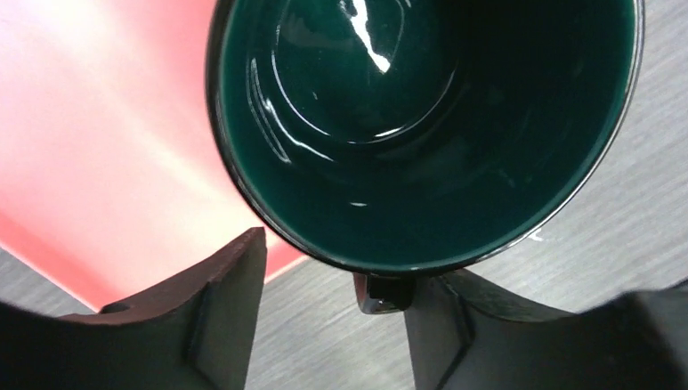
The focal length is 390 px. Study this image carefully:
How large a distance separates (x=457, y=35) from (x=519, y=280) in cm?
15.0

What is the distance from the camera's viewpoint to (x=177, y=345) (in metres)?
0.069

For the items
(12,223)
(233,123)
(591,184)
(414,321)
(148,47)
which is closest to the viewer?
(233,123)

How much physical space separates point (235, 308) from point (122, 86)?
103 mm

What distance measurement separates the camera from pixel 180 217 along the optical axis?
179 mm

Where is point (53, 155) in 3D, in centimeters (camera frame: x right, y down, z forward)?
(-12.3, -1.7, 15.8)

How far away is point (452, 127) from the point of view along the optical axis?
0.139m

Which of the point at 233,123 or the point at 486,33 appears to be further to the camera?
the point at 486,33

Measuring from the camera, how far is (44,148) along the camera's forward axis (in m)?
0.156

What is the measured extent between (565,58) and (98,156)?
174mm

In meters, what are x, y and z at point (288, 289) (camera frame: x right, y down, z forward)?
(-0.030, 0.052, 0.209)

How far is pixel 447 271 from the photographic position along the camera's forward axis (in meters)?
0.095

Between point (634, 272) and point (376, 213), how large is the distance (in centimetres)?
20.9

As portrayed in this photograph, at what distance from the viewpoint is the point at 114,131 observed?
0.514ft

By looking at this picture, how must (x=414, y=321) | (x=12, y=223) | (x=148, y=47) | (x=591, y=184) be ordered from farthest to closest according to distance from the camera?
(x=591, y=184) → (x=12, y=223) → (x=148, y=47) → (x=414, y=321)

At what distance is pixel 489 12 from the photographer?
4.91 inches

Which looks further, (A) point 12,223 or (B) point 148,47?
(A) point 12,223

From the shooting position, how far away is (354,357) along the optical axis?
241 millimetres

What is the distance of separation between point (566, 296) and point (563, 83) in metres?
0.184

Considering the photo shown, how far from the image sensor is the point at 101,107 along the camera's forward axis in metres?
0.152

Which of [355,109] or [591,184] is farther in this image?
[591,184]

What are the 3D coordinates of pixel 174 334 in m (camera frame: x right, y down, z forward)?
(-0.030, 0.025, 0.068)

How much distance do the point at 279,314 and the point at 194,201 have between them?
0.273 ft
